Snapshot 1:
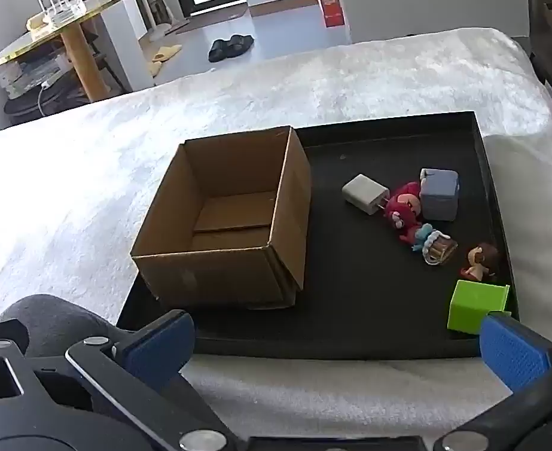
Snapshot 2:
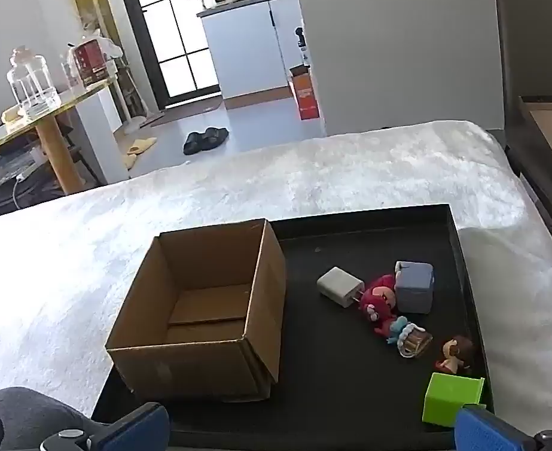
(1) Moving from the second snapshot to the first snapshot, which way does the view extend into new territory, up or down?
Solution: down
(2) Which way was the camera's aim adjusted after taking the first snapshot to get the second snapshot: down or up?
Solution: up
